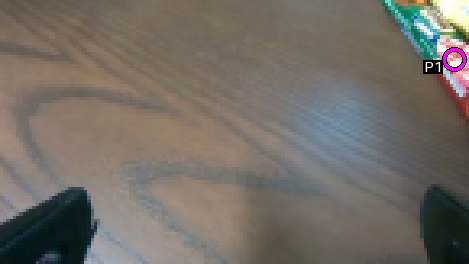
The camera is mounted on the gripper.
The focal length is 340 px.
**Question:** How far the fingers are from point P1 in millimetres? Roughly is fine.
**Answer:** 196 mm

